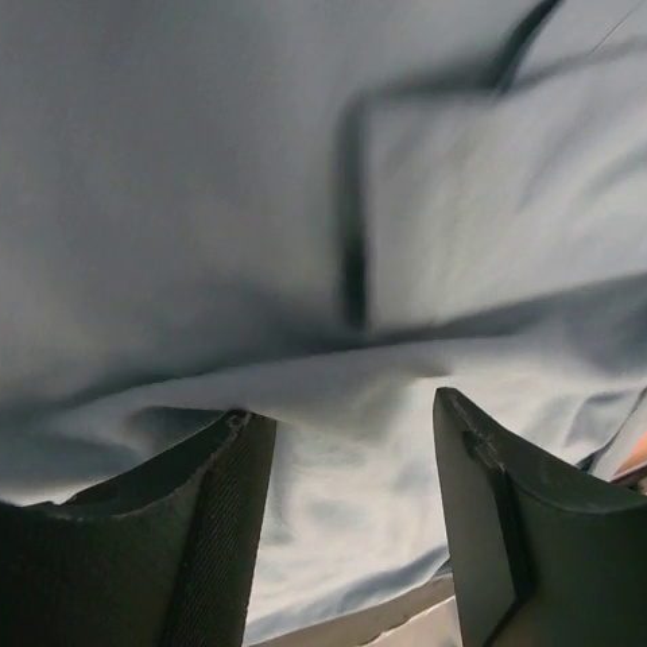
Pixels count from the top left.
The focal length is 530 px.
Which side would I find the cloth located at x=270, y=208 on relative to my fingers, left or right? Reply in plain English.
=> Left, as far as I can tell.
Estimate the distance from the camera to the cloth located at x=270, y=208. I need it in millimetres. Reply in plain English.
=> 108 millimetres or so.
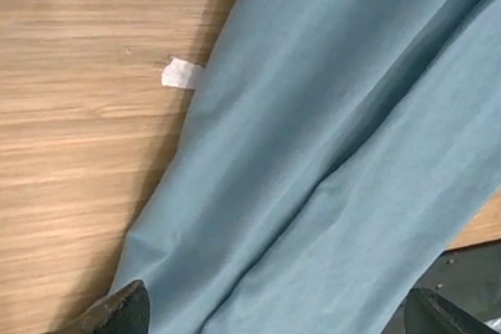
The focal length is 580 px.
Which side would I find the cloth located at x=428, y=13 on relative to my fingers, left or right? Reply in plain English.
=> Right, as far as I can tell.
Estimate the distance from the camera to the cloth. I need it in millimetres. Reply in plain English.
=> 229 millimetres or so.
